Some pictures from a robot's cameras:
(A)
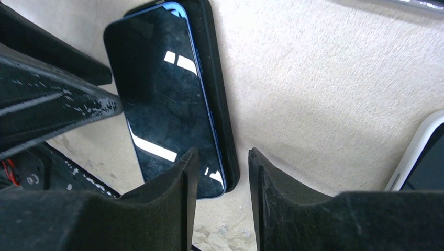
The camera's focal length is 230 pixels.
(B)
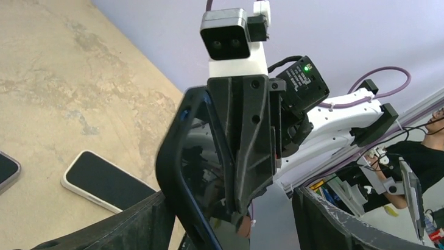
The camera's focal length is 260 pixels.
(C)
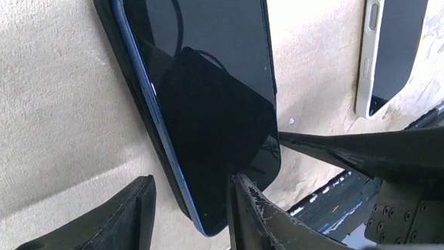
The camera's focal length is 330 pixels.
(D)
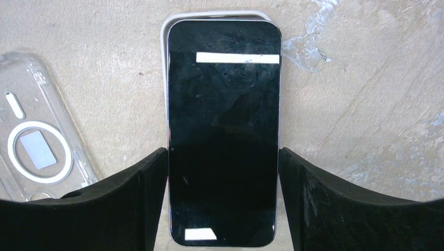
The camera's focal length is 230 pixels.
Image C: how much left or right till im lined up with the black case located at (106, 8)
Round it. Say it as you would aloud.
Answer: three centimetres left
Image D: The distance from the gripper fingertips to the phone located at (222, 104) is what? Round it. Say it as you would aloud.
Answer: three centimetres
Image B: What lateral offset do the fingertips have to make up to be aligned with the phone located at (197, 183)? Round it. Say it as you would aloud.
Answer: two centimetres left
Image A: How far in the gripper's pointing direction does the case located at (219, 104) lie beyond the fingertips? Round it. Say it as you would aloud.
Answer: three centimetres
